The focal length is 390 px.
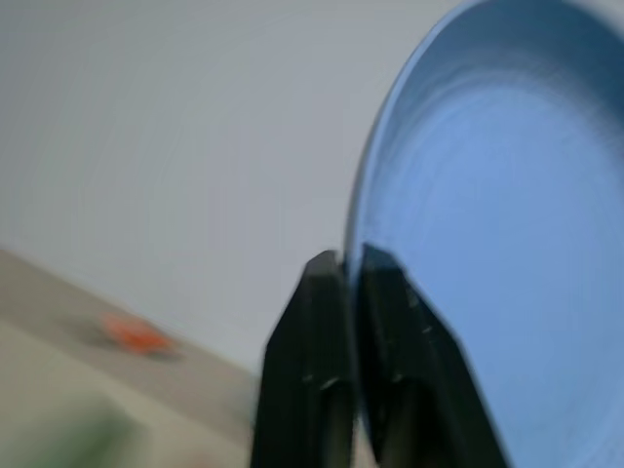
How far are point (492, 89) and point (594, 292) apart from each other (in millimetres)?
92

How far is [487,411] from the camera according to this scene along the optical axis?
6.1 cm

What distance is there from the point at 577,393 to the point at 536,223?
0.220 ft

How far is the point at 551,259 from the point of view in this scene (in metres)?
0.149

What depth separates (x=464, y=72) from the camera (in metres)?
0.130

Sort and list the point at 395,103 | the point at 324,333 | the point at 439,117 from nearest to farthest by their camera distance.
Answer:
the point at 324,333, the point at 395,103, the point at 439,117

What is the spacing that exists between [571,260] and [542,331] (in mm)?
34

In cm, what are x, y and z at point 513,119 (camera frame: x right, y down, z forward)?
(8.0, -4.4, 14.8)

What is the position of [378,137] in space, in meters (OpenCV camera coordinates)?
(0.017, -0.022, 0.088)

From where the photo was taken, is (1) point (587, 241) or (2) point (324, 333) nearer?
(2) point (324, 333)

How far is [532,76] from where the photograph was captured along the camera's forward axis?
0.492ft

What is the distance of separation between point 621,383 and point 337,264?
0.147m

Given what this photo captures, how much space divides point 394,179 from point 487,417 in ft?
0.245

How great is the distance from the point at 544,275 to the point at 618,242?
0.049m

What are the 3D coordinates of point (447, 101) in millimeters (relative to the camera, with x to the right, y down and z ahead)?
(48, -45, 130)

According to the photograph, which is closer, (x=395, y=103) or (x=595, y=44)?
(x=395, y=103)

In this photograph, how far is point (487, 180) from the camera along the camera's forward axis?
13.8 cm

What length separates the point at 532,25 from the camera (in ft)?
0.448

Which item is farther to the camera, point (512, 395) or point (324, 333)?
point (512, 395)

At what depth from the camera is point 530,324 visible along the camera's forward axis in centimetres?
14.0

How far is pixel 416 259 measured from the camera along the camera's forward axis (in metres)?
0.119

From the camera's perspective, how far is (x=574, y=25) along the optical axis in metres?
0.143

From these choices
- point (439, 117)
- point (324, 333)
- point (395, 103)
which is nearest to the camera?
point (324, 333)
